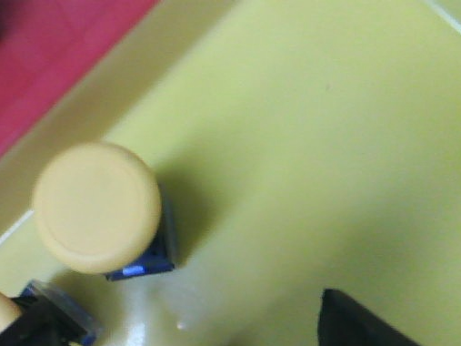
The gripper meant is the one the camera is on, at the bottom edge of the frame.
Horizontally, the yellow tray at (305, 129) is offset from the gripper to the right.
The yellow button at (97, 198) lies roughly 4.7 cm from the fingertips.
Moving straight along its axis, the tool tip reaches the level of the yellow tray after 10.3 cm.
